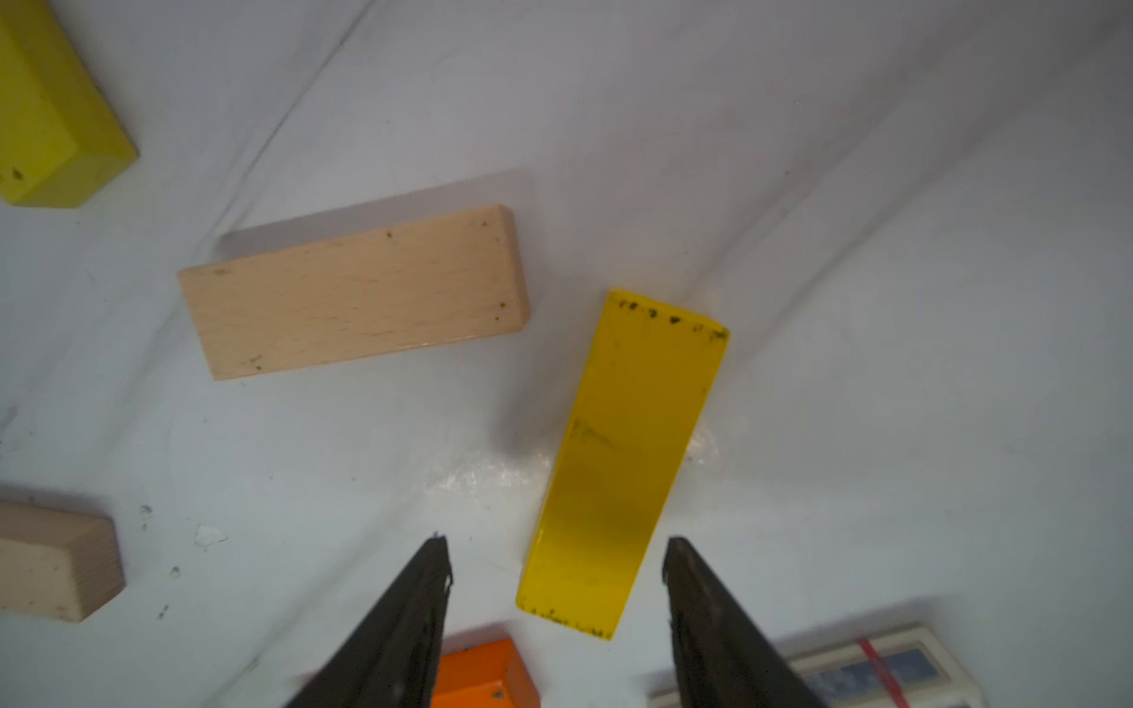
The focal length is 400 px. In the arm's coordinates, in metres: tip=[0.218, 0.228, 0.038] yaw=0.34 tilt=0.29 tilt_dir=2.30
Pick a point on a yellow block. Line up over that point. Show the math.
Yellow block: pixel (626, 453)
Where the gripper would land: (560, 533)
Gap right in the picture ≈ 0.017 m
Gap up in the picture ≈ 0.023 m
Picture right, in the arm's axes = (cos(yaw), sin(yaw)) = (cos(0.34), sin(0.34)) = (0.943, 0.333)
Picture up, in the arm's axes = (-sin(yaw), cos(yaw)) = (-0.333, 0.943)
Move = gap right × picture right + gap up × picture up = 0.017 × (0.943, 0.333) + 0.023 × (-0.333, 0.943) = (0.008, 0.027) m
Goal = tip + move = (0.218, 0.228) + (0.008, 0.027) = (0.226, 0.255) m
Distance to move = √(0.008² + 0.027²) = 0.028 m
Lined up before moving (within 0.02 m)? 0.028 ≥ 0.02, so no
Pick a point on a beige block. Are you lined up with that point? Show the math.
Beige block: pixel (356, 294)
Where the gripper would land: (560, 533)
Gap right in the picture ≈ -0.052 m
Gap up in the picture ≈ 0.059 m
Picture right, in the arm's axes = (cos(yaw), sin(yaw)) = (cos(0.34), sin(0.34)) = (0.943, 0.333)
Picture up, in the arm's axes = (-sin(yaw), cos(yaw)) = (-0.333, 0.943)
Move = gap right × picture right + gap up × picture up = -0.052 × (0.943, 0.333) + 0.059 × (-0.333, 0.943) = (-0.069, 0.038) m
Goal = tip + move = (0.218, 0.228) + (-0.069, 0.038) = (0.149, 0.266) m
Distance to move = √((-0.069)² + 0.038²) = 0.079 m
Lined up (within 0.02 m)? 0.079 ≥ 0.02, so no
